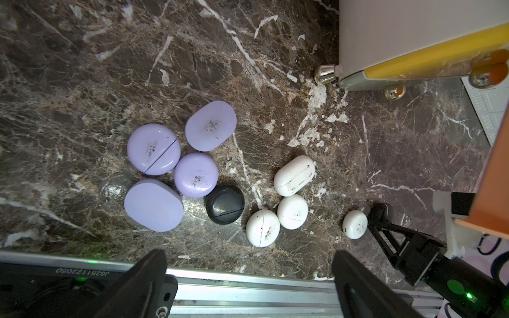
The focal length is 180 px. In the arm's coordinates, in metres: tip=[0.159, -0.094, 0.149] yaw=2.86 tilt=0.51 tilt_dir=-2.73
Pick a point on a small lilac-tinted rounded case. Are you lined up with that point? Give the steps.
Small lilac-tinted rounded case: at (195, 173)
Spot straight below the gripper: (207, 190)
Gap right in the image: about -0.013 m
Gap up in the image: about 0.019 m
Image right, in the arm's axes = (cos(yaw), sin(yaw)) = (cos(2.86), sin(2.86)) = (-0.961, 0.278)
Image up, in the arm's axes = (-sin(yaw), cos(yaw)) = (-0.278, -0.961)
Move = gap right * image right + gap up * image up = -0.013 * (-0.961, 0.278) + 0.019 * (-0.278, -0.961) = (0.007, -0.022) m
Target = tip + move = (0.159, -0.094) + (0.007, -0.022) = (0.166, -0.116) m
Distance to move = sqrt(0.007^2 + (-0.022)^2) = 0.023 m
Lined up (within 0.02 m)? 0.023 >= 0.02, so no
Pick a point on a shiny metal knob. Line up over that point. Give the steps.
Shiny metal knob: at (395, 91)
Spot straight below the gripper: (207, 190)
Gap right in the image: about 0.235 m
Gap up in the image: about 0.111 m
Image right, in the arm's axes = (cos(yaw), sin(yaw)) = (cos(2.86), sin(2.86)) = (-0.961, 0.278)
Image up, in the arm's axes = (-sin(yaw), cos(yaw)) = (-0.278, -0.961)
Move = gap right * image right + gap up * image up = 0.235 * (-0.961, 0.278) + 0.111 * (-0.278, -0.961) = (-0.257, -0.041) m
Target = tip + move = (0.159, -0.094) + (-0.257, -0.041) = (-0.098, -0.135) m
Distance to move = sqrt((-0.257)^2 + (-0.041)^2) = 0.260 m
Already lined up (within 0.02 m)? 0.260 >= 0.02, so no
